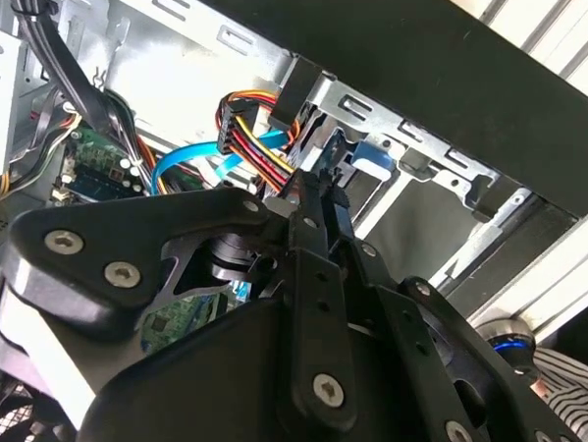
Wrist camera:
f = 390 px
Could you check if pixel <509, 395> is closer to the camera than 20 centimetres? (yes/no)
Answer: yes
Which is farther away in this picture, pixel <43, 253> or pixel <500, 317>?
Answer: pixel <500, 317>
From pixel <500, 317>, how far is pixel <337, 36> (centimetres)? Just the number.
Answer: 41.8
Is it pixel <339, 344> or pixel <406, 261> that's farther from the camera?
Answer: pixel <406, 261>
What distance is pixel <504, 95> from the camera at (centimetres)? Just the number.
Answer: 13.0
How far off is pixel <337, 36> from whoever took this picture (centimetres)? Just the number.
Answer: 12.2
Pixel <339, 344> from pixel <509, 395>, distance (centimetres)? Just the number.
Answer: 4.5
